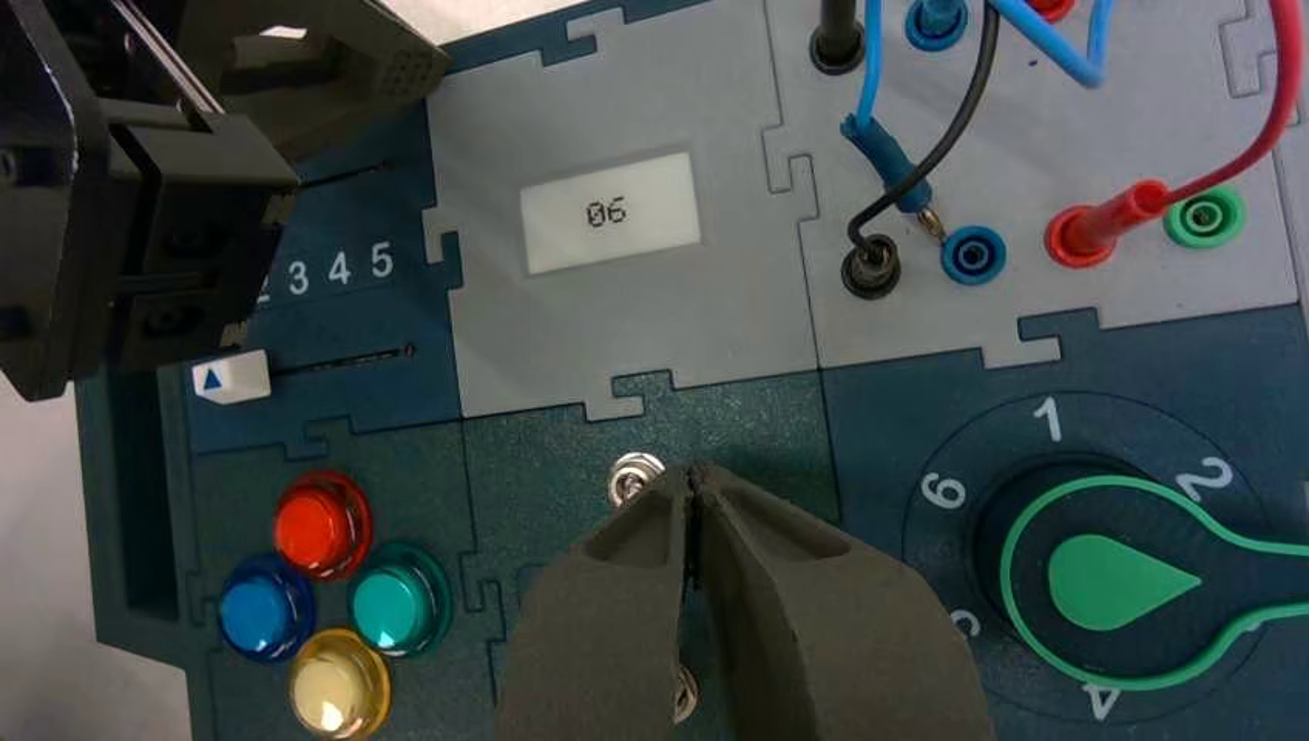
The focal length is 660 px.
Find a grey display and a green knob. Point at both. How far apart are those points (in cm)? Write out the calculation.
Grey display: at (610, 210), depth ≈ 17.6 cm
Green knob: at (1118, 579), depth ≈ 12.6 cm
Gap across the image ≈ 13.1 cm
Depth gap = 17.6 - 12.6 = 5.0 cm
Distance = √(gap across the image² + depth gap²) = √(13.1² + 5.0²) = 14.0 cm
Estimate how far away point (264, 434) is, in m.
0.200
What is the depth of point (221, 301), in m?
0.094
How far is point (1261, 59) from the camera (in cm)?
13.9
